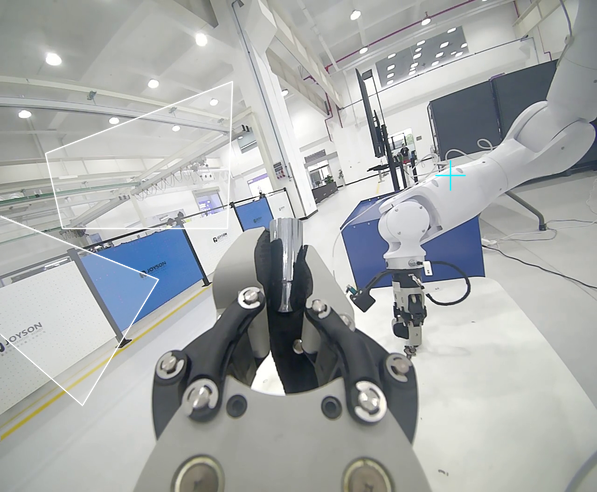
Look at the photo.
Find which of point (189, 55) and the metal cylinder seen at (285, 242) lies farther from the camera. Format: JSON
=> {"result": "point (189, 55)"}
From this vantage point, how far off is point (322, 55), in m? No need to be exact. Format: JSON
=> {"result_m": 6.5}
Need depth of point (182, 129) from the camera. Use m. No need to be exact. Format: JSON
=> {"result_m": 5.7}
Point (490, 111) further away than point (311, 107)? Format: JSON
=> {"result": false}
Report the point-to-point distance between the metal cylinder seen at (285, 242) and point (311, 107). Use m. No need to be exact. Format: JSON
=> {"result_m": 9.1}
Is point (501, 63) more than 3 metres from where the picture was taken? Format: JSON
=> {"result": true}
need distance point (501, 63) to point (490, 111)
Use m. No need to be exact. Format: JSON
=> {"result_m": 4.2}
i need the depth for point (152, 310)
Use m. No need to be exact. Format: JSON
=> {"result_m": 2.9}
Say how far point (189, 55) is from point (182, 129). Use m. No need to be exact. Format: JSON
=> {"result_m": 1.7}
